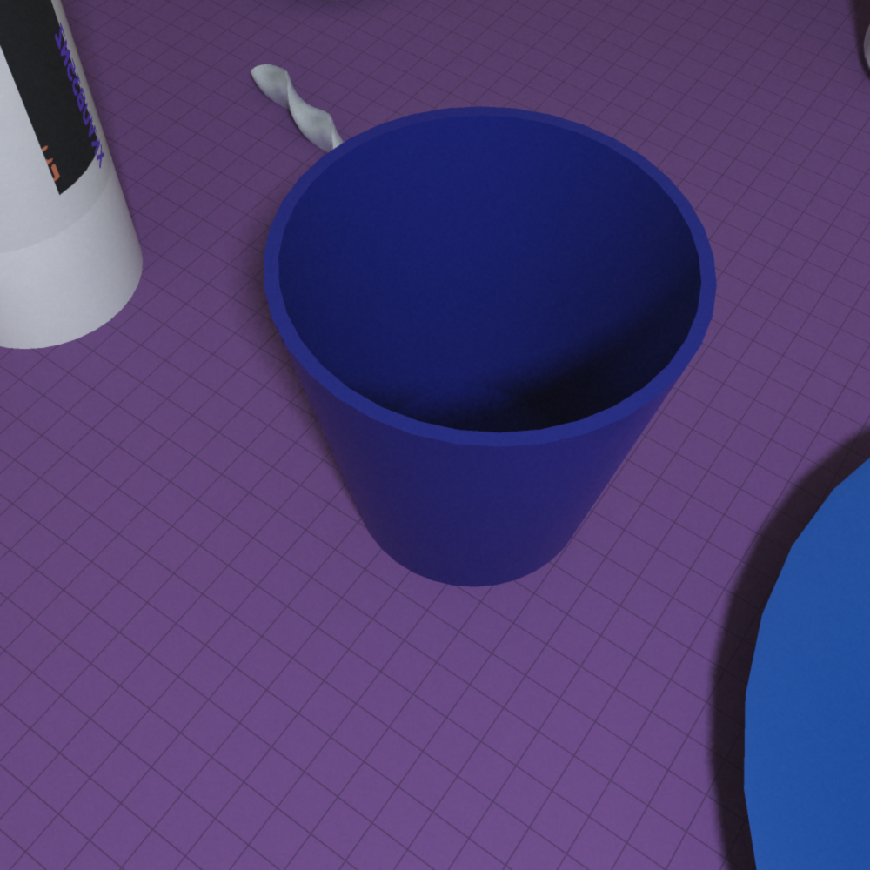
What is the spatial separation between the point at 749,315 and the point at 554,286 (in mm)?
86

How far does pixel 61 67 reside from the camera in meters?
0.248

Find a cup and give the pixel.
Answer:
(485,325)

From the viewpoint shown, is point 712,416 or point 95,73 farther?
point 95,73

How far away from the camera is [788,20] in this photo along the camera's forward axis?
0.392m

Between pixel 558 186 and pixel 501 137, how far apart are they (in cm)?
1.7

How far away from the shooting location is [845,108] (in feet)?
1.198

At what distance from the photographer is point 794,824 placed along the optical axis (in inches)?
8.44

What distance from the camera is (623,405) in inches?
7.31

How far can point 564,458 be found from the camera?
191mm

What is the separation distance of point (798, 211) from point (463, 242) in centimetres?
14.2

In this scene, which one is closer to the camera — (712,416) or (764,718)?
(764,718)

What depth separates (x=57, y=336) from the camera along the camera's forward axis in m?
0.300

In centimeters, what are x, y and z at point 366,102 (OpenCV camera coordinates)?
(-2.4, -11.8, 36.3)

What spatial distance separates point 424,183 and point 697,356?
109 millimetres

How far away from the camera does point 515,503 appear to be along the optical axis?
20.8cm

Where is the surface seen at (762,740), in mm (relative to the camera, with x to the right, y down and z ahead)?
(71, 66, 221)
